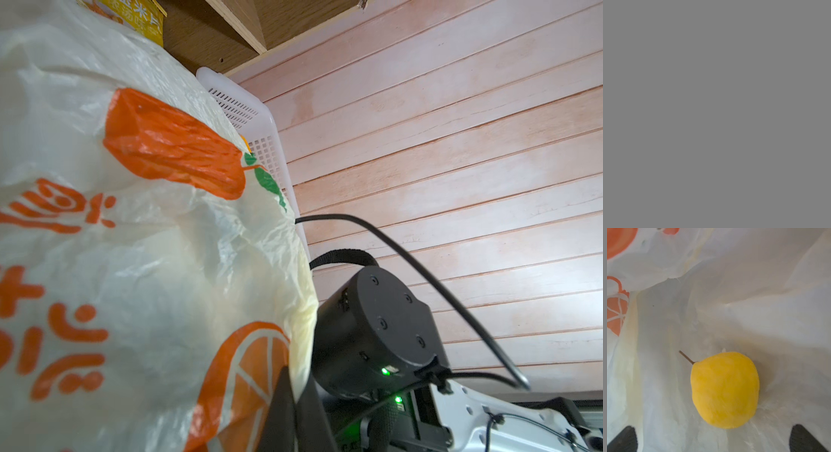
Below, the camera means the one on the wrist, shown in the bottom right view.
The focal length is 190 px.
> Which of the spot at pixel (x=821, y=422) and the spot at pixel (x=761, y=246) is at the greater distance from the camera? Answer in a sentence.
The spot at pixel (x=761, y=246) is further.
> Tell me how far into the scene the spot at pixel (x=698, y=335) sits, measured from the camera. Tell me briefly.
About 22.8 cm.
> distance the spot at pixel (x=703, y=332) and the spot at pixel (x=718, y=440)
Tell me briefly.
Just about 10.7 cm.
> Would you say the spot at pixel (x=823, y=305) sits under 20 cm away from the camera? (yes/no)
yes
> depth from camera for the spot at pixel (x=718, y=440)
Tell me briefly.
Somewhere near 18.4 cm.
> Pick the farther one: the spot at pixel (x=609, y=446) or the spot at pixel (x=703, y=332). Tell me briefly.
Looks like the spot at pixel (x=703, y=332).
